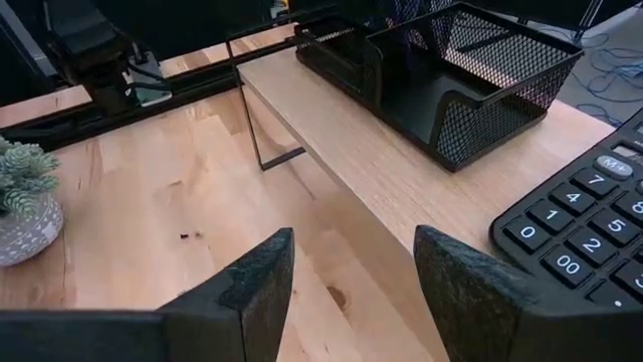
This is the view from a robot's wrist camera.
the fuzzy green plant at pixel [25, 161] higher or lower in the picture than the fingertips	Higher.
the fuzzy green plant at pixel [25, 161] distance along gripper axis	8 inches.
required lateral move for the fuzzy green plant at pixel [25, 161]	Left.
